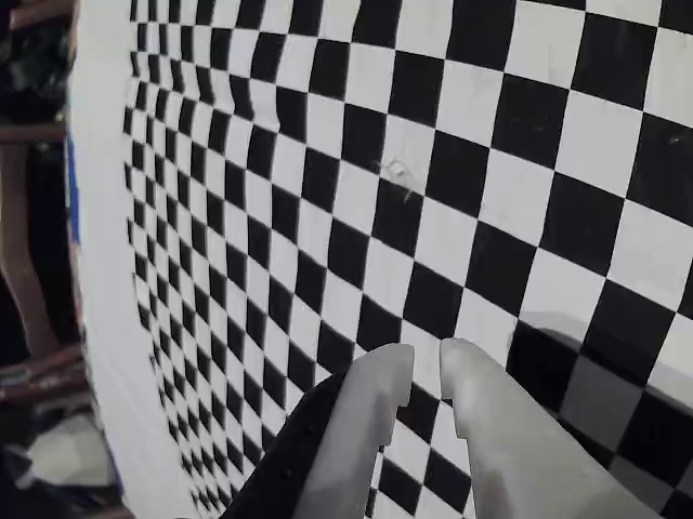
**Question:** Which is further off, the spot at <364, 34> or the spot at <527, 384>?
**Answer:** the spot at <364, 34>

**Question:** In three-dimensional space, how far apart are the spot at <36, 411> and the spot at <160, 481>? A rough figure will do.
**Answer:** 114 cm

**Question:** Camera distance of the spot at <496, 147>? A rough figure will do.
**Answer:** 15 cm

